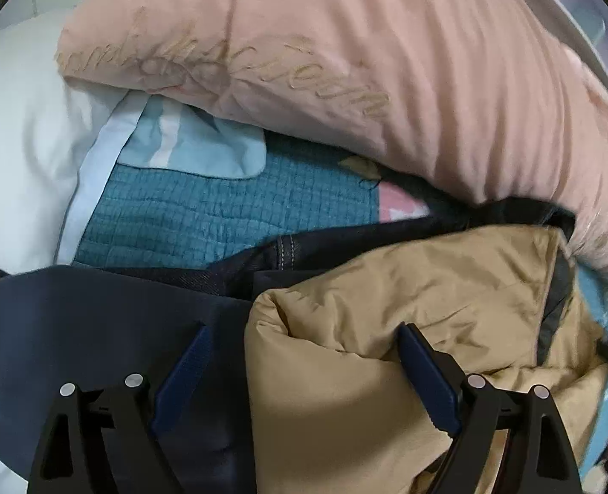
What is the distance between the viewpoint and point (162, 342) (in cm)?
9.5

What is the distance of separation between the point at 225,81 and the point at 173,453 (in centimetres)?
19.1

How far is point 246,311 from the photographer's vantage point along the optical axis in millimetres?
113

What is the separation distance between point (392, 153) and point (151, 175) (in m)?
0.176

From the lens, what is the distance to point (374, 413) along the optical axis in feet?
0.268

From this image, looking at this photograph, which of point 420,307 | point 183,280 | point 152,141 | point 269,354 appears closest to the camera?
point 269,354

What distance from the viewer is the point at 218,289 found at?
0.145 m

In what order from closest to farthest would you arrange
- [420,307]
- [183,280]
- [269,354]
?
[269,354]
[420,307]
[183,280]

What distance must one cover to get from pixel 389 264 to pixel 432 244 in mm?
29

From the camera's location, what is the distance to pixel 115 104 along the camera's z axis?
14.7 centimetres

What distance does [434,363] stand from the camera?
7.6cm

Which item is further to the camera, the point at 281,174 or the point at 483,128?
the point at 281,174

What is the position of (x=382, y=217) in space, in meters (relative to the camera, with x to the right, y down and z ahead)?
(0.062, -0.023, 0.199)

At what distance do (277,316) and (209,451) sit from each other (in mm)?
76

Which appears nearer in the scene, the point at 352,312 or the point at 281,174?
the point at 352,312

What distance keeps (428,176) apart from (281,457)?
0.188 meters

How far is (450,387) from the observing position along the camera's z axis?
0.064 metres

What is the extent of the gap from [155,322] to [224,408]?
4.9 centimetres

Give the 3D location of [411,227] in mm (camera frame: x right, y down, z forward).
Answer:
(80, -15, 184)

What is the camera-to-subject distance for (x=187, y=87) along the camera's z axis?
12.7 cm

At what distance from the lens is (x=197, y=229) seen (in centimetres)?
16.5

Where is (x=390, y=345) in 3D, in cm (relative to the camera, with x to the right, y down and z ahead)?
(3.7, 4.2, 10.1)

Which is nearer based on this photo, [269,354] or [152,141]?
[269,354]
